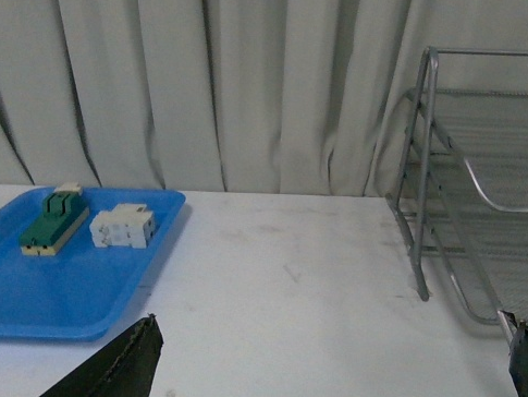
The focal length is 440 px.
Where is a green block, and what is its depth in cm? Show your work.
Position in the image: (50, 225)
Opposite edges: (41, 213), (71, 236)
Size in pixels = √((71 - 41)² + (236 - 213)²) = 38 px
Actual size ≈ 5.3 cm
Distance from the camera = focal length · actual size / size in pixels = 440 · 5.3 / 38 = 61.4 cm
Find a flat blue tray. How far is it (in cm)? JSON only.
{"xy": [8, 289], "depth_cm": 52.2}
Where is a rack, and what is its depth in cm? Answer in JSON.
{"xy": [421, 179], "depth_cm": 54.1}
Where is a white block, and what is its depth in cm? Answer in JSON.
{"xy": [122, 227], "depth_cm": 57.6}
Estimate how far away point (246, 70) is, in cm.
62.6
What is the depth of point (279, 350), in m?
0.45
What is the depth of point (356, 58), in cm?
61.0
